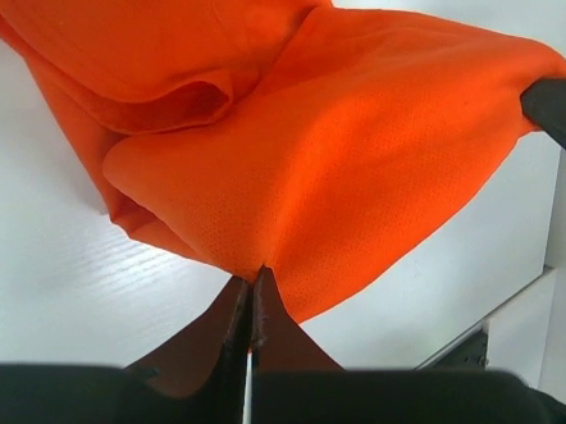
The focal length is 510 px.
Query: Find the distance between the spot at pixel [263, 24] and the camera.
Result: approximately 29.6cm
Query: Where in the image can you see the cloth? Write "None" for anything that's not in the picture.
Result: [311, 149]
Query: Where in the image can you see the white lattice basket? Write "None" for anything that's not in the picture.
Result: None
